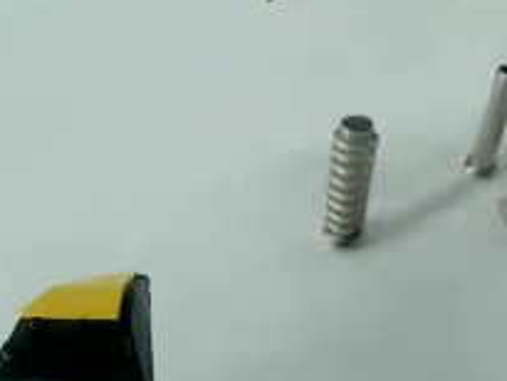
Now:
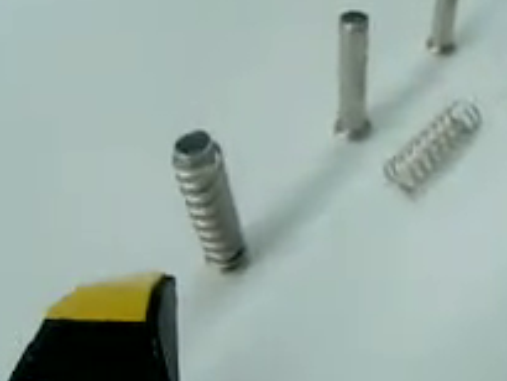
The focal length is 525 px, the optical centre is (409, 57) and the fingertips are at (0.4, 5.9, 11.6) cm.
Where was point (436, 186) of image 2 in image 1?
out of view
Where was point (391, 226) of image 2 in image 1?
[495, 254]
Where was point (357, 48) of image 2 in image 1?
[505, 98]
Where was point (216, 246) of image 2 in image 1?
[340, 219]
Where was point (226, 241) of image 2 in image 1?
[351, 218]
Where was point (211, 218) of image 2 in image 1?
[348, 193]
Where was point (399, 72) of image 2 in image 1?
out of view
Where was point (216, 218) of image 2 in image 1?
[352, 195]
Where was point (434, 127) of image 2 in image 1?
out of view
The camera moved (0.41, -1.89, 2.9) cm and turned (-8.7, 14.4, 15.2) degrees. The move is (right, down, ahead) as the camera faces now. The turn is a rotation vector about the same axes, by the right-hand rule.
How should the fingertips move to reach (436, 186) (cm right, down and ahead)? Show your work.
Match in image 1: out of view, so can't triangulate
Estimated depth ≈ 20.8 cm
Right of the camera = (x − centre x) × depth ÷ focal length = (436 − 409) × 20.8 ÷ 525 = 1.1 cm
Down from the camera = (y − centre y) × depth ÷ focal length = (186 − 57) × 20.8 ÷ 525 = 5.1 cm
Offset = (right, down, depth) − fingertips = (1.1, 5.1, 20.8) − (0.4, 5.9, 11.6) = (0.7, -0.8, 9.2) cm
Would closing now pinch that exact spot? no
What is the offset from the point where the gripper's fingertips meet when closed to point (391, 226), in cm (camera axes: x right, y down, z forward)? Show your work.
Match in image 1: (495, 254)
Lens distortion: noticeable, but triangulation still works here
With the camera's turn undone = (495, 254) rotated by (8.7, -14.4, -15.2) degrees = (398, 155)
Disparity in y = 155 − 226 = -71 px
Pixels from centre = 155 − 57 = 98 px
Depth = (focal length × move down − pixels from centre × move ahead) ÷ disparity = (525 × (-1.89) − 98 × 2.9) ÷ (-71) = (-992.25 − 284.2) ÷ (-71) = -1276.45 ÷ (-71) = 18.0 cm
Right of the camera ≈ -0.6 cm
Down from the camera ≈ 6.0 cm
Offset = (right, down, depth) − fingertips = (-0.6, 6.0, 18.0) − (0.4, 5.9, 11.6) = (-1.0, 0.1, 6.4) cm
Would closing now pinch that exact spot? no
